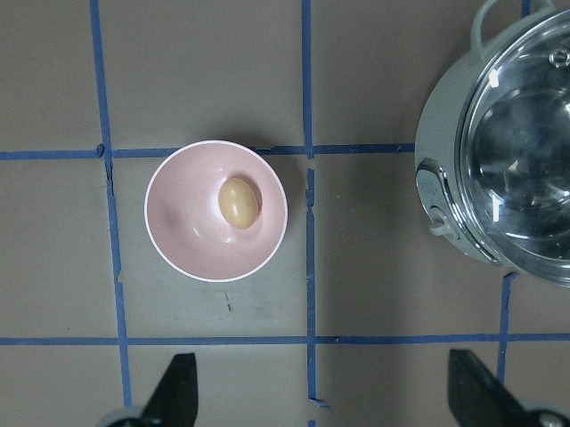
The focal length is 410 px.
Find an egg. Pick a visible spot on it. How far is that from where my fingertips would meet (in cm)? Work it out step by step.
Where the fingertips would meet: at (319, 362), depth ≈ 16.0 cm
Egg: at (239, 202), depth ≈ 45.9 cm
Forward = object depth − fingertip depth = 45.9 − 16.0 = 29.9 cm
Right of the fingertips ≈ -6.7 cm
Down from the fingertips ≈ -7.0 cm
Distance = √(forward² + right² + down²) = √(29.9² + (-6.7)² + (-7.0)²) = 31.4 cm
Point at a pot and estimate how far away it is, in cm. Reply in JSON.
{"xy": [436, 178], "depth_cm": 38.5}
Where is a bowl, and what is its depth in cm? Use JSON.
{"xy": [187, 231], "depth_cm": 48.4}
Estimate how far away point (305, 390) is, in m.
0.53
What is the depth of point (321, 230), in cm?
49.7
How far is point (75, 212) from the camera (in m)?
0.50
